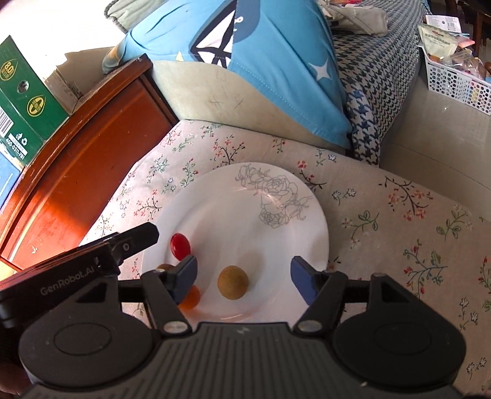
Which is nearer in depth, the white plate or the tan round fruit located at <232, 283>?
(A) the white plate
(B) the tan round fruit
B

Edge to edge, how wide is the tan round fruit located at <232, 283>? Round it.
1 inch.

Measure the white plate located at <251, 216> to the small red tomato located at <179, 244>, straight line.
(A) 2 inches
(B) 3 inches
B

